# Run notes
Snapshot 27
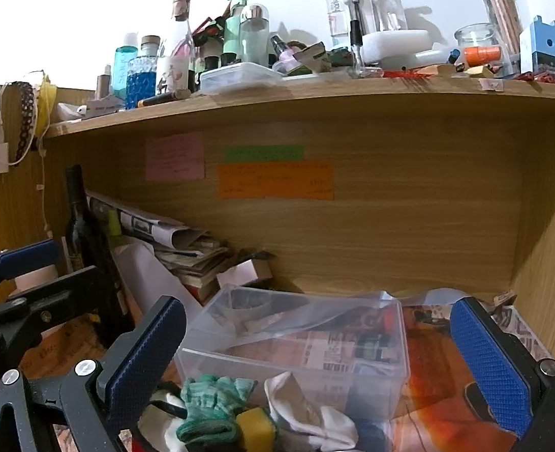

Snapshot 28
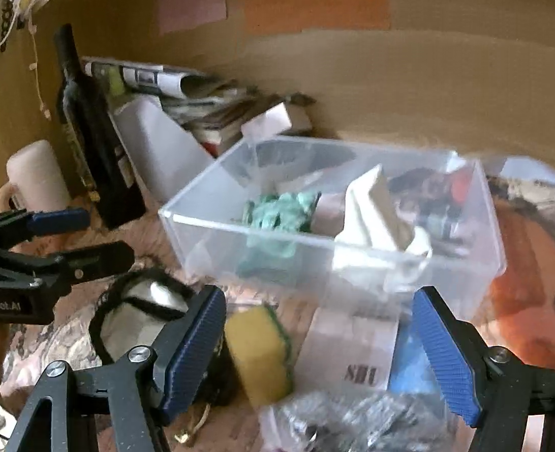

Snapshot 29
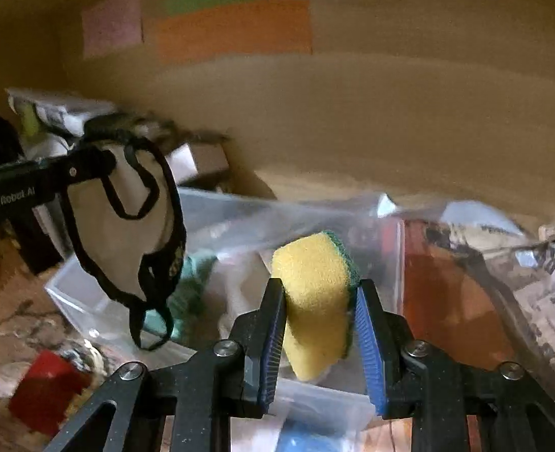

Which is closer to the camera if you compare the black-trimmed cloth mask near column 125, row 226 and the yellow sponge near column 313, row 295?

The yellow sponge

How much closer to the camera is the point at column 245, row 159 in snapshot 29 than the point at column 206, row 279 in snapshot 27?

11.3cm

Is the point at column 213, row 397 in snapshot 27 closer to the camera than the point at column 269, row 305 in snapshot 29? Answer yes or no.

No

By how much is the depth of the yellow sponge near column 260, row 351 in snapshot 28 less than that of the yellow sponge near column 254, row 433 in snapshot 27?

7.0cm

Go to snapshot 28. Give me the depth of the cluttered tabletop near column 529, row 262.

22.7cm

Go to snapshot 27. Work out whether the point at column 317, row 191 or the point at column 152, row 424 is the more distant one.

The point at column 317, row 191

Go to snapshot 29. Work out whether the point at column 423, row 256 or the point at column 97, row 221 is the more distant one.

The point at column 423, row 256

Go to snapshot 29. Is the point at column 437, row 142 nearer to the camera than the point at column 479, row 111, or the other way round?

The point at column 479, row 111

